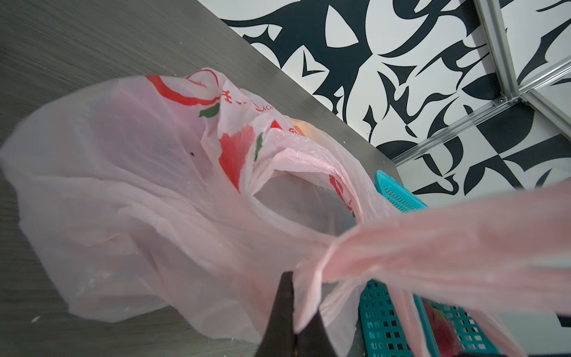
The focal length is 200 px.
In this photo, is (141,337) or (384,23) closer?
(141,337)

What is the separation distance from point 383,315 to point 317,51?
21.62 inches

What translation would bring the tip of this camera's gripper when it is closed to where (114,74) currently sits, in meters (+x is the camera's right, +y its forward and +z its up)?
(-0.195, 0.124, 0.149)

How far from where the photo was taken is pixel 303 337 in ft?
0.19

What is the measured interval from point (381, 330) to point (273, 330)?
28.0cm

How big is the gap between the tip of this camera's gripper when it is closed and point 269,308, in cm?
2.6

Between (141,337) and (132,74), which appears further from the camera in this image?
(132,74)

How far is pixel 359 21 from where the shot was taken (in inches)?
19.31

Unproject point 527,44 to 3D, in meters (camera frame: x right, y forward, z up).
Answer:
(0.663, 0.559, 0.331)

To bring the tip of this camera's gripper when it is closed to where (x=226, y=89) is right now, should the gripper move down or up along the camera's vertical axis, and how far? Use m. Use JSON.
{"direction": "up", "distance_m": 0.112}

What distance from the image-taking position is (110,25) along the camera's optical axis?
24.2cm

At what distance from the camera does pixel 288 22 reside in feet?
1.56

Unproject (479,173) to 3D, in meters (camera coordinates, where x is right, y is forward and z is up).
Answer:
(0.647, 0.690, -0.010)

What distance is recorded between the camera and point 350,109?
0.68 m

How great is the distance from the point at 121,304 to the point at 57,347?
0.100 ft

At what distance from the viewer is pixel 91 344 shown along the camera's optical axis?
0.420 ft

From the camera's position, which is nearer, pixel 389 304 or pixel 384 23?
pixel 389 304

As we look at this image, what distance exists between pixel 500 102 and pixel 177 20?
98.0 centimetres

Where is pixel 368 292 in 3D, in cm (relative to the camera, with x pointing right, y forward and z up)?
(11.3, 29.7, -16.9)

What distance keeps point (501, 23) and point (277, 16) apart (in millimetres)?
546

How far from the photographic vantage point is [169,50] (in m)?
0.29

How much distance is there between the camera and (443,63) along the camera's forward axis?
59.2 centimetres

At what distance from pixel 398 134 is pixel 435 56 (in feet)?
0.92

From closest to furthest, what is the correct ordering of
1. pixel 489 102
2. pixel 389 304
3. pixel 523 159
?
pixel 389 304 → pixel 523 159 → pixel 489 102

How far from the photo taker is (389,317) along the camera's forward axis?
10.12 inches

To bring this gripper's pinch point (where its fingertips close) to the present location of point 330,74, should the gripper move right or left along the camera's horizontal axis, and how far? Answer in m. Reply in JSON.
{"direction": "right", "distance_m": 0.112}

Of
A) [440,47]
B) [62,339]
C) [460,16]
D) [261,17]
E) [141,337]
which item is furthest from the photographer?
[440,47]
